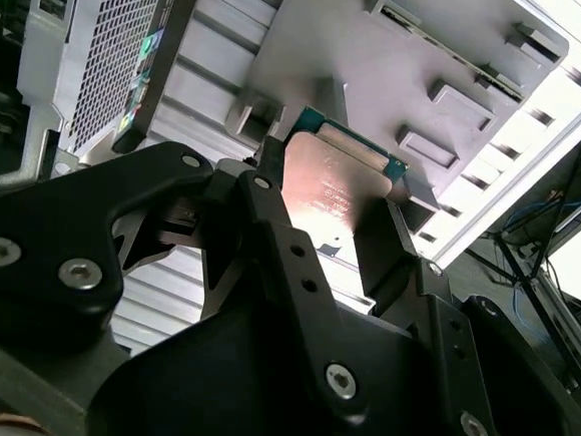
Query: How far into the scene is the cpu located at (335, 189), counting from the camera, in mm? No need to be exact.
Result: 148 millimeters
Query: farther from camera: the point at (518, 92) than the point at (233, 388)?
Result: yes
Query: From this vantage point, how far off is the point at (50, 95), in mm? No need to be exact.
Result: 185 millimeters
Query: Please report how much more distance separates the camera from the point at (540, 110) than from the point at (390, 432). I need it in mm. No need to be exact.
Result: 279 millimeters
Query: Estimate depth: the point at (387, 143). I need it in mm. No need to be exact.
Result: 364 millimeters
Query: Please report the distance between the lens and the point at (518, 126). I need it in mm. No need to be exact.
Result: 353 millimeters
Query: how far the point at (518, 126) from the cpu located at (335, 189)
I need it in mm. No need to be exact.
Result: 289 millimeters
